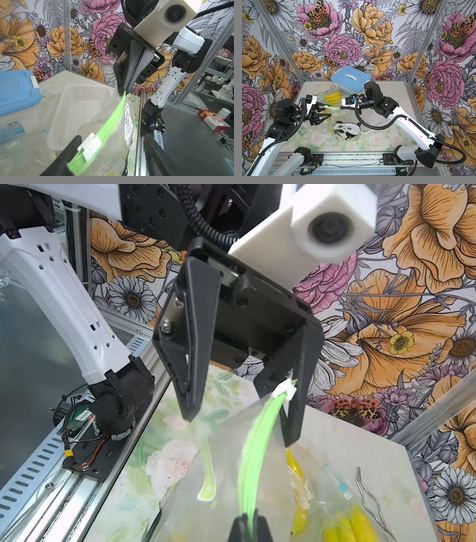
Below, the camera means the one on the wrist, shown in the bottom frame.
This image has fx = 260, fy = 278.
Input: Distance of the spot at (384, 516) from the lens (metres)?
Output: 0.558 metres
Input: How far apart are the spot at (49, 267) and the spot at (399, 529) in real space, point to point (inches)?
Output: 30.3 inches
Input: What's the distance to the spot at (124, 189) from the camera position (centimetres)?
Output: 24.5 centimetres
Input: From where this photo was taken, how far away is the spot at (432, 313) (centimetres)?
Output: 57.5 centimetres
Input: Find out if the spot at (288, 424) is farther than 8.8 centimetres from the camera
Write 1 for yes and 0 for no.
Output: 1
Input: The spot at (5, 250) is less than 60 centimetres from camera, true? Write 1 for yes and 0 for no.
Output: 1
